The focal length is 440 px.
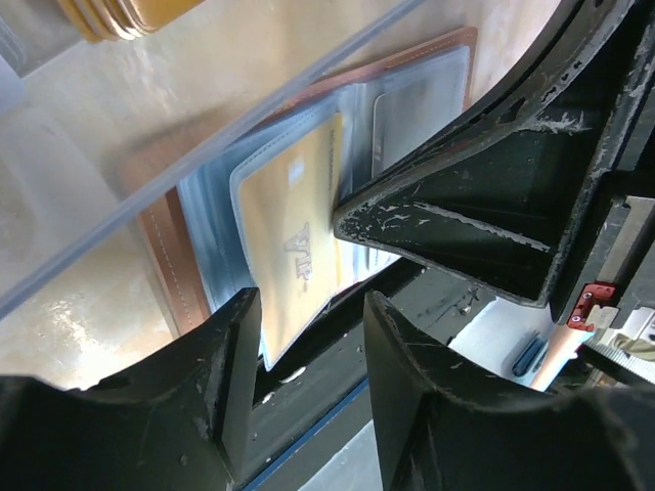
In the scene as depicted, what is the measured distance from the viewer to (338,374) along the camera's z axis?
264 millimetres

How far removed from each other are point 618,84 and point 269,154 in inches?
3.64

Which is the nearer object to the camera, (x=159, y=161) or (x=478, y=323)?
(x=159, y=161)

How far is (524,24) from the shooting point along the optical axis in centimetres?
22.3

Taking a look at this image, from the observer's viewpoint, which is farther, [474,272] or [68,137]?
[474,272]

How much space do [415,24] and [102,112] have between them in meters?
0.119

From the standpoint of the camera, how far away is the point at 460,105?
205 mm

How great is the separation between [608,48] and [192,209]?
0.114m

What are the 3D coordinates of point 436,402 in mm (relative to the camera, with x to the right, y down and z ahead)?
(15, 22, 61)

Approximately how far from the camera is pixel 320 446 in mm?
285

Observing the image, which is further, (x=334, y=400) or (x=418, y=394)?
(x=334, y=400)

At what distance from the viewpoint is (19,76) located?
0.292 ft

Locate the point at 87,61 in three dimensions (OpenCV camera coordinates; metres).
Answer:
(-0.054, -0.041, 0.097)

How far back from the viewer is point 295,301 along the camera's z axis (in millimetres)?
177

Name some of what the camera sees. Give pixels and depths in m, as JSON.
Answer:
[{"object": "yellow card", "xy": [293, 240], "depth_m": 0.160}]

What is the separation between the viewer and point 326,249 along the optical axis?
0.180 meters

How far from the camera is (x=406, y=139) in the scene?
18.4cm

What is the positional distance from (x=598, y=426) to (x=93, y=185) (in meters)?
0.115
